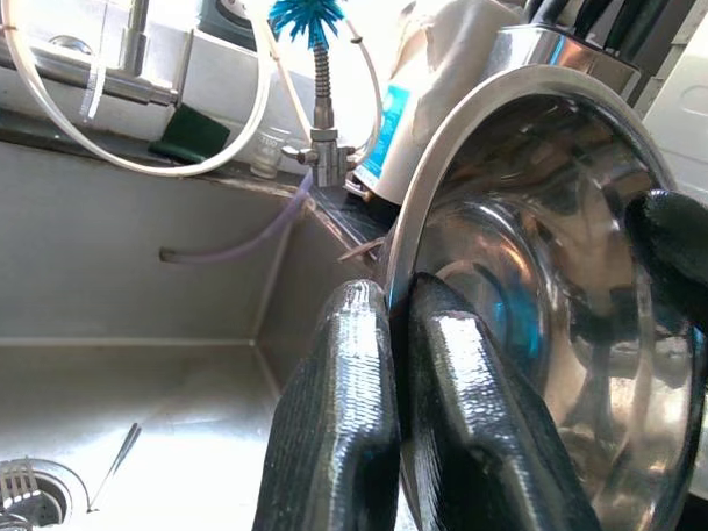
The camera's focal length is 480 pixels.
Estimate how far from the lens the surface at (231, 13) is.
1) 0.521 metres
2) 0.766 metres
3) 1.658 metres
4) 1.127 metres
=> 1
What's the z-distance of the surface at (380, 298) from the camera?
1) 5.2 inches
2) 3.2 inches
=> 2
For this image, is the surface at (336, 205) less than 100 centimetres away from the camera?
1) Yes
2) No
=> 1
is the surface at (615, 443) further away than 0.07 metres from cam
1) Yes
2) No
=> 1
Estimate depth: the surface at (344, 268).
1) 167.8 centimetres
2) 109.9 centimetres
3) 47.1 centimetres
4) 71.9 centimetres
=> 3
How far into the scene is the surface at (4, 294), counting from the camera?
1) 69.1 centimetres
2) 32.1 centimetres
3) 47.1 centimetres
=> 3
